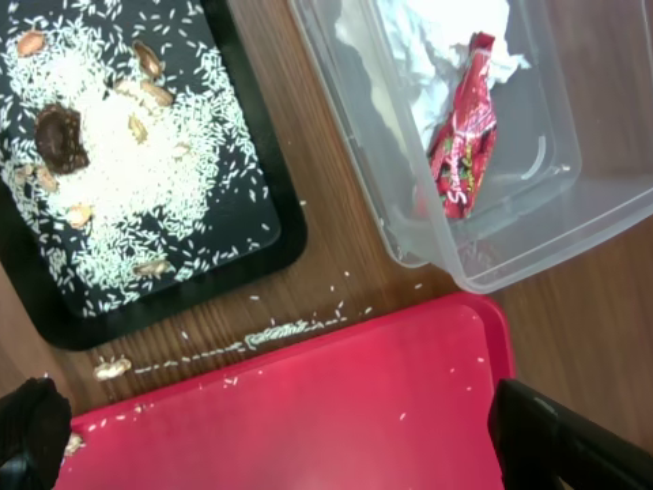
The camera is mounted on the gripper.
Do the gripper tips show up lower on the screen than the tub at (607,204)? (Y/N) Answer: Y.
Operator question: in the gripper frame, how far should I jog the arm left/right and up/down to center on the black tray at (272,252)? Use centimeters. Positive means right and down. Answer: -0.4, +8.1
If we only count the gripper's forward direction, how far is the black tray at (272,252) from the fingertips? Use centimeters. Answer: 23.0
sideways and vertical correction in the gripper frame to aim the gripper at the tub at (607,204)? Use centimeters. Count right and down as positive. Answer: +22.3, +3.3
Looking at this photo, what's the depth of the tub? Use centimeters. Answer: 29.7
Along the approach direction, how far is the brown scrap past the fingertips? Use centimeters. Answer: 18.6
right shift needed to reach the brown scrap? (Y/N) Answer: N.
